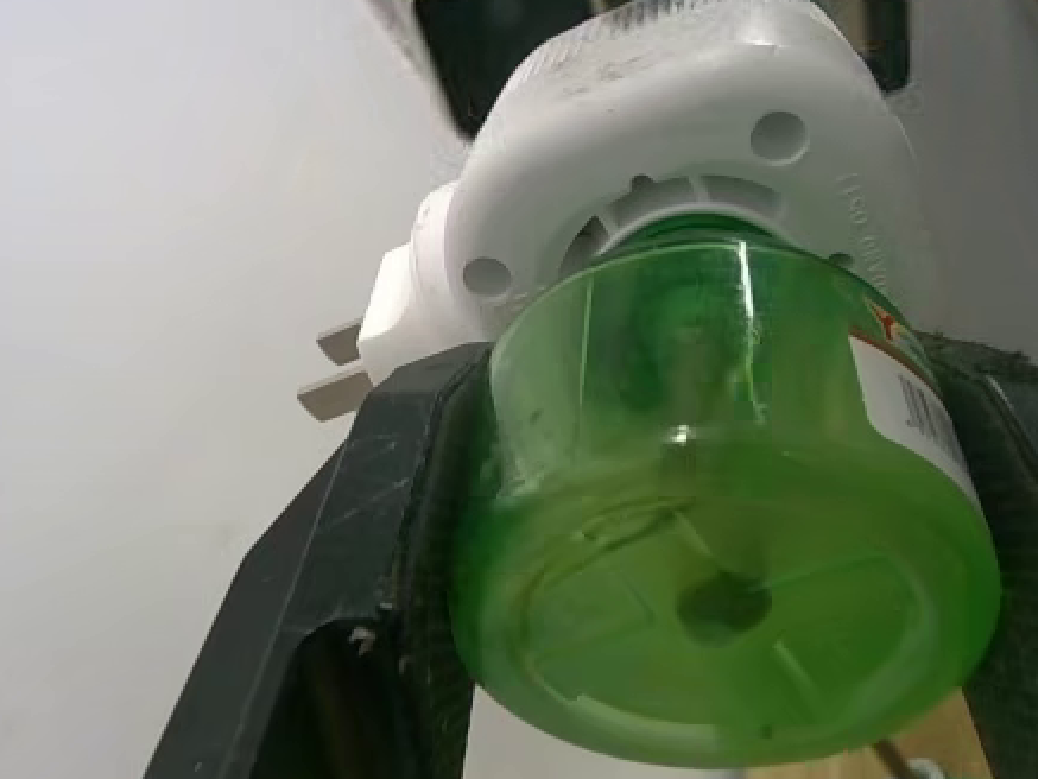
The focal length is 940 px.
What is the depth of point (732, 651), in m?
0.078
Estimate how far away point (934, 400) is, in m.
0.078
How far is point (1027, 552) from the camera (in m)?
0.071
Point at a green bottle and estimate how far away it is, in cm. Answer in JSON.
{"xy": [728, 556], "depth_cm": 7.2}
